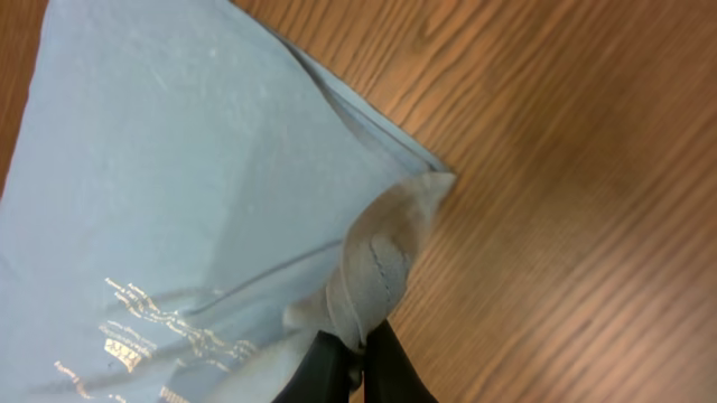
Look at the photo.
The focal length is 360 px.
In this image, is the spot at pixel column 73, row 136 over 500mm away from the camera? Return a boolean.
False
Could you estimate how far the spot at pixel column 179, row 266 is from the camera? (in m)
0.306m
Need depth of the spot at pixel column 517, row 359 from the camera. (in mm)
248mm
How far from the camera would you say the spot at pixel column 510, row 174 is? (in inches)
9.1in
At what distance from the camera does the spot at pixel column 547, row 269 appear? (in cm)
23.4cm
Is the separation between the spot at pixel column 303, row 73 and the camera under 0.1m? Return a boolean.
False
